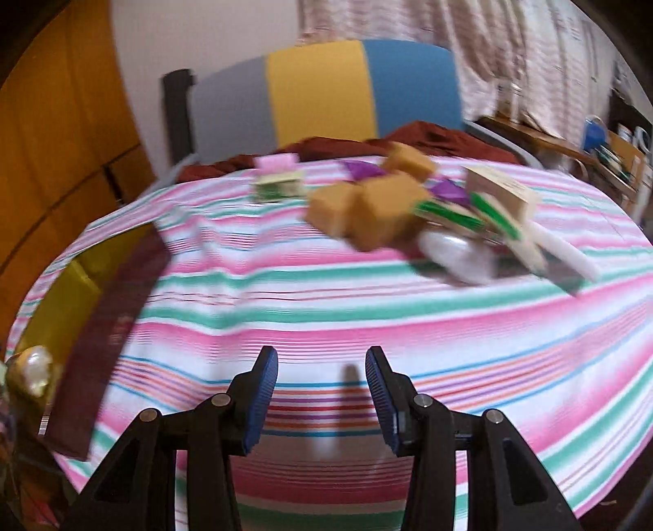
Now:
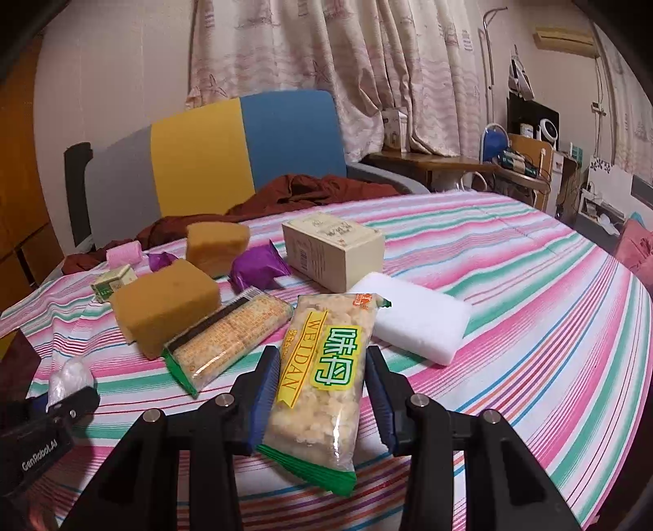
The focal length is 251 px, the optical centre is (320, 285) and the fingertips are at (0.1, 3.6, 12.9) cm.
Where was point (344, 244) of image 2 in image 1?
[524, 197]
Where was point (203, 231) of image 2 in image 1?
[408, 152]
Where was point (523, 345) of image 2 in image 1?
[611, 307]
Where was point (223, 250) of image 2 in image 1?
[419, 174]
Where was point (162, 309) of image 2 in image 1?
[403, 206]
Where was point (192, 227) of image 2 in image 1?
[399, 145]
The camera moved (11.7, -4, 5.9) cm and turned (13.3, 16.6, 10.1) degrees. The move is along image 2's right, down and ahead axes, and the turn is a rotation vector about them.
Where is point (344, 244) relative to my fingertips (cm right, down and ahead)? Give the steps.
Match in image 1: (524, 197)
Lens distortion: too large to triangulate
Depth ~ 20.7 cm
Right of the camera = (x - centre x) * depth / focal length = (344 - 320) * 20.7 / 251 = 2.0 cm
Down from the camera = (y - centre y) * depth / focal length = (244 - 285) * 20.7 / 251 = -3.4 cm
From the fingertips = (right, down, depth) - fingertips = (2.0, -3.4, 20.7) - (0.1, 3.6, 12.9) = (1.9, -7.0, 7.8) cm
Between the fingers? no
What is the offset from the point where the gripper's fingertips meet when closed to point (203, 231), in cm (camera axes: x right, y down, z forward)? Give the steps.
Match in image 1: (408, 152)
Lens distortion: too large to triangulate
Depth ~ 23.5 cm
Right of the camera ~ -12.1 cm
Down from the camera ~ -5.6 cm
From the fingertips = (right, down, depth) - fingertips = (-12.1, -5.6, 23.5) - (0.1, 3.6, 12.9) = (-12.2, -9.2, 10.6) cm
Between the fingers? no
